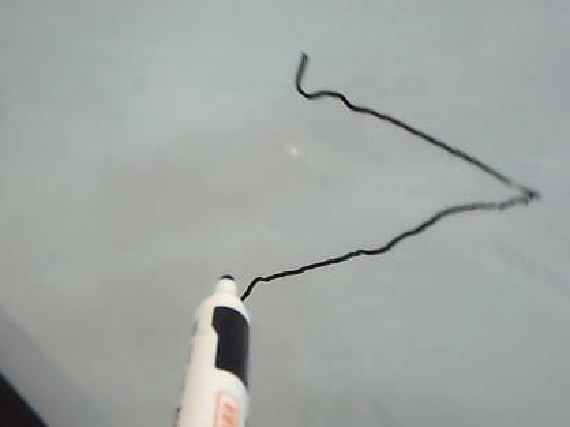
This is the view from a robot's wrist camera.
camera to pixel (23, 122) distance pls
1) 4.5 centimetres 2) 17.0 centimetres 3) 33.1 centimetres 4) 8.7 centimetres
3
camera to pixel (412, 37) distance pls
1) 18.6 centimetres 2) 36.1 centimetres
1
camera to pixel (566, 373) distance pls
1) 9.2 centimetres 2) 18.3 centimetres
2
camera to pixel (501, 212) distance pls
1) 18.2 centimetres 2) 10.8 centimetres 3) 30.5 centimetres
1
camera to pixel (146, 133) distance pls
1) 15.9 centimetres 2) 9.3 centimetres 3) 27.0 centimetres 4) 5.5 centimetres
3
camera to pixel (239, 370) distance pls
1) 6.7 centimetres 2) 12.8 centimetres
2
